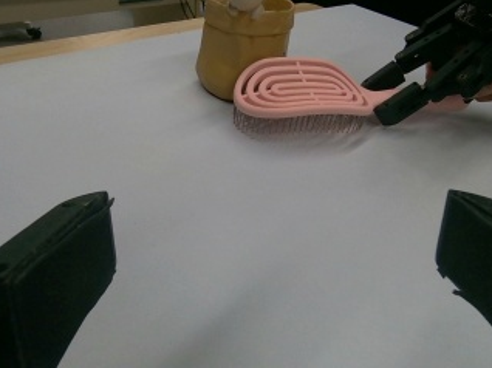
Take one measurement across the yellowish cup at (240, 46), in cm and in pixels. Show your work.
True span ≈ 7.5 cm
Opposite edges: (201, 40), (285, 53)
Apparent span = sqrt((285 - 201)^2 + (53 - 40)^2) = 85 px
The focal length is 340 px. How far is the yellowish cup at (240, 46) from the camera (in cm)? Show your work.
Distance from the camera = focal length * true span / apparent span = 340 * 7.5 / 85 = 30.0 cm
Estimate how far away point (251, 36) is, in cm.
27.0
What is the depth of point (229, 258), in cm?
18.2
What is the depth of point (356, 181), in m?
0.243
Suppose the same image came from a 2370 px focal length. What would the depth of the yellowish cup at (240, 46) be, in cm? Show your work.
Distance from the camera = focal length * true span / apparent span = 2370 * 7.5 / 85 = 209.1 cm
